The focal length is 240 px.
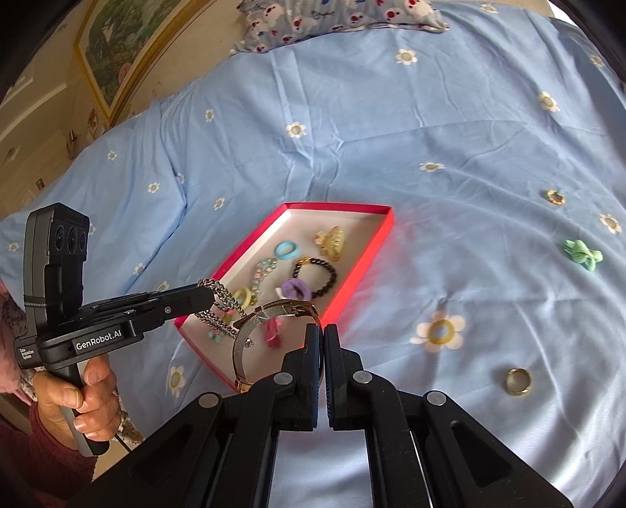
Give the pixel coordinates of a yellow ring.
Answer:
[508,381]

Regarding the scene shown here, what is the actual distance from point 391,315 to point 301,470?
163mm

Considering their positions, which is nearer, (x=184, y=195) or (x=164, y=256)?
(x=164, y=256)

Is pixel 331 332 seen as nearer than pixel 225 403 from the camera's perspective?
No

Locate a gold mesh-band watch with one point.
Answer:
[270,312]

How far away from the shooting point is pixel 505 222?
22.1cm

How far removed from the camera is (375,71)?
0.396 metres

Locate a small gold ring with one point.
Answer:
(554, 196)

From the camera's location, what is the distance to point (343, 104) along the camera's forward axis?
0.459 meters

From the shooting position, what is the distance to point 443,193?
0.306m

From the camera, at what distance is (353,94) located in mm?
440

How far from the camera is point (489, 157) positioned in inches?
12.17

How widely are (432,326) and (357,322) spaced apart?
0.241ft

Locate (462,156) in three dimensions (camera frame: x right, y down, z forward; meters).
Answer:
(0.258, -0.198, 0.339)

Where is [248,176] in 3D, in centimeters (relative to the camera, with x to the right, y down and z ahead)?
(-19.3, -25.3, 61.5)

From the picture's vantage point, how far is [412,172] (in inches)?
14.67

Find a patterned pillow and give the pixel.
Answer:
(340, 19)

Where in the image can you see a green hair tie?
[583,254]

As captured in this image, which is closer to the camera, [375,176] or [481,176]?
[481,176]

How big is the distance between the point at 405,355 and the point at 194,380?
0.251 m

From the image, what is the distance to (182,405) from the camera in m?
0.230

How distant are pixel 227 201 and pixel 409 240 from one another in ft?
1.815
